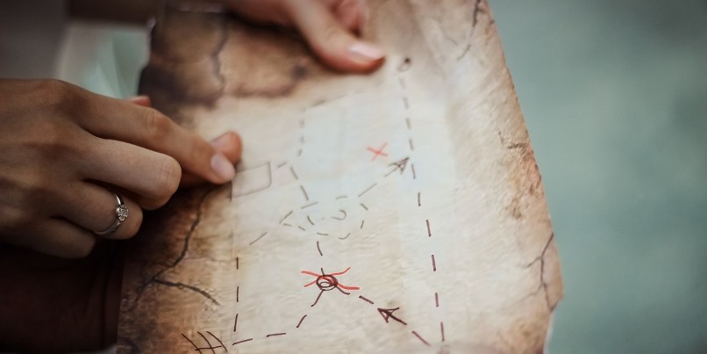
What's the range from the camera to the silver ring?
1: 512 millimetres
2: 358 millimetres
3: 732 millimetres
2

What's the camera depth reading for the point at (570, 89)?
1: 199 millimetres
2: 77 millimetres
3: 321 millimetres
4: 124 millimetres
3

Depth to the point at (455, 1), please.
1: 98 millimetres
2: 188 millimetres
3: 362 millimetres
3

